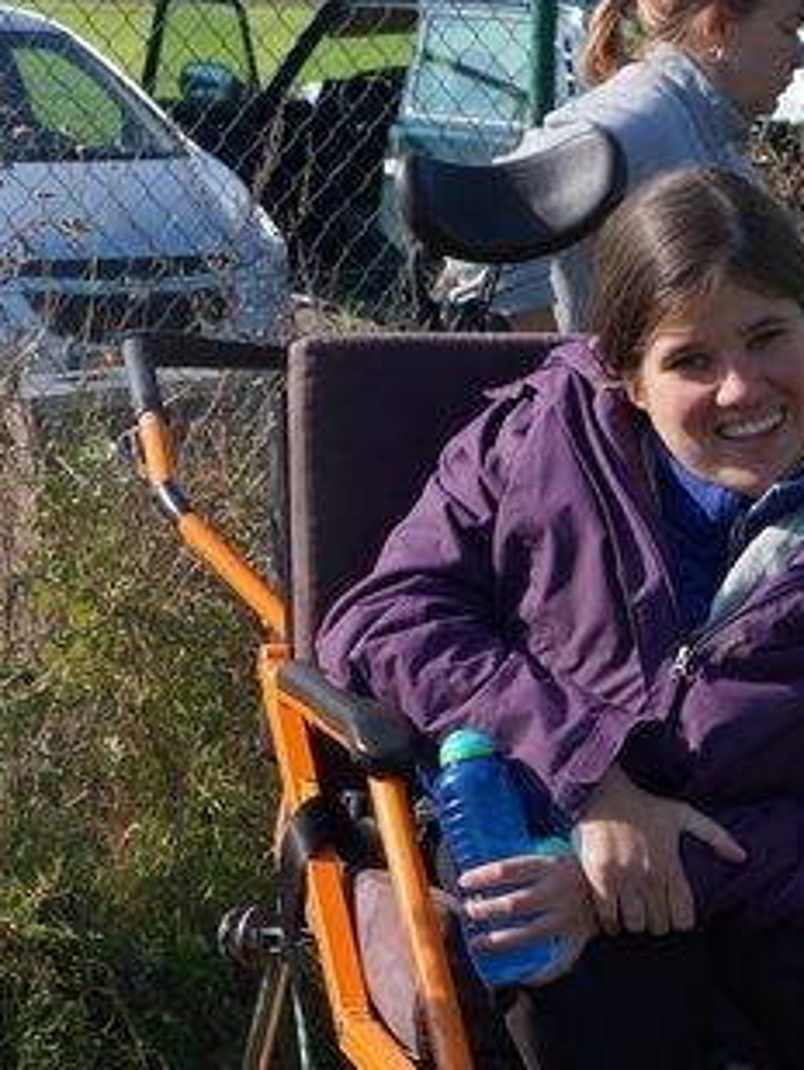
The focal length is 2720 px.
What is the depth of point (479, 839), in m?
2.957
